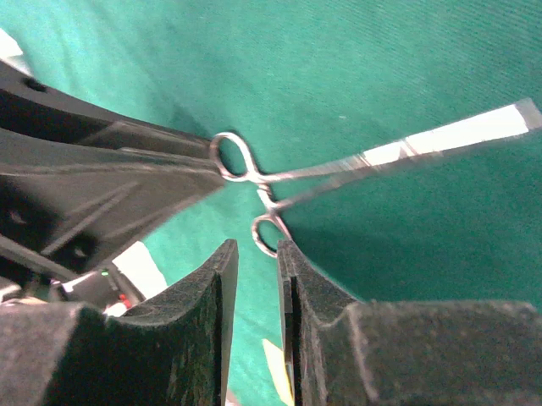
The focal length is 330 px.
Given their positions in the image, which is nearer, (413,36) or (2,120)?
(413,36)

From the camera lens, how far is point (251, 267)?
192 millimetres

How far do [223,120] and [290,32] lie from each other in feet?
0.183

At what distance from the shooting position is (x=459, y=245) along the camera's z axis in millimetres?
95

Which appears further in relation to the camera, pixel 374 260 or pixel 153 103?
pixel 153 103

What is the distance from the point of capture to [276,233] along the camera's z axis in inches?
6.27

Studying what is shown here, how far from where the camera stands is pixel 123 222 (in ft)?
0.486

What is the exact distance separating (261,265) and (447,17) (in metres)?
0.139

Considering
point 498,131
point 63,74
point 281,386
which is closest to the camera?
point 498,131

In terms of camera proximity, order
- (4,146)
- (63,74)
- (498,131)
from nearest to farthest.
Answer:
(498,131), (4,146), (63,74)

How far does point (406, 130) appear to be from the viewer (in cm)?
9.2

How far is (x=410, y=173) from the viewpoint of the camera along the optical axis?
9.6 cm

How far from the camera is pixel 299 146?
124 mm

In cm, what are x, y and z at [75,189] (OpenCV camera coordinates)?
(-7.5, -0.6, 12.6)

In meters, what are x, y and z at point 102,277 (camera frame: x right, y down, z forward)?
(-0.269, 0.114, 0.522)

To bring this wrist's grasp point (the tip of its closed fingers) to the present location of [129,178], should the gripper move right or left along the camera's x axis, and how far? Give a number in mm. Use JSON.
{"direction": "left", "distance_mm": 50}

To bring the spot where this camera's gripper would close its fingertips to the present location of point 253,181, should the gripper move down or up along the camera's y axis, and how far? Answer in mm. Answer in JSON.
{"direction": "up", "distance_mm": 29}

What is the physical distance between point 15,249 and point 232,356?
0.207 m

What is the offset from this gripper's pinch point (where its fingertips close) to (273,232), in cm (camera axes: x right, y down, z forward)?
(0.7, -0.5, 1.0)

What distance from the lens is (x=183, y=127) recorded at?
179 mm

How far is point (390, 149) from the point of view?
9.8 centimetres

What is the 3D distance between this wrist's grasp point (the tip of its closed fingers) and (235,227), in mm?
39

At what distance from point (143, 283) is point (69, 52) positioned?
289mm

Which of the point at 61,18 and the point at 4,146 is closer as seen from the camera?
the point at 4,146

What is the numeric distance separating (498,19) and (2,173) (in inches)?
5.65

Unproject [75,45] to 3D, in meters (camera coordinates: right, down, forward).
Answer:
(-0.142, -0.115, 0.237)

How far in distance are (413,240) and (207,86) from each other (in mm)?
107
